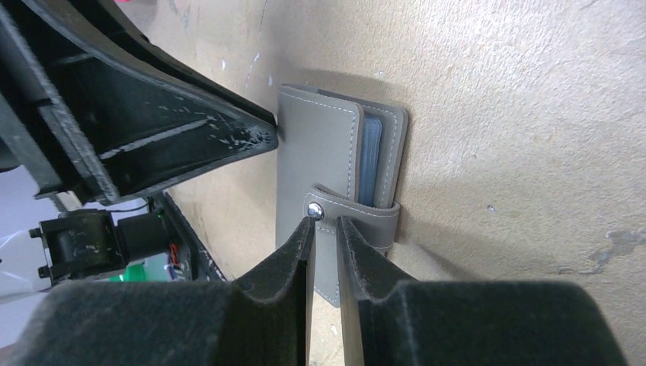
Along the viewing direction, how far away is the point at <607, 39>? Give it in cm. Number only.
8.3
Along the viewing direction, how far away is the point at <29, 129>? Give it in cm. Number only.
12.9
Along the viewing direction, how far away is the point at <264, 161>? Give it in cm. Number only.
23.8
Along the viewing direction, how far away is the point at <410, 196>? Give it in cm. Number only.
14.3
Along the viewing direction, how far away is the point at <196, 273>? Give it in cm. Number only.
43.6
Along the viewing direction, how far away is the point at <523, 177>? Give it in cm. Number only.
10.6
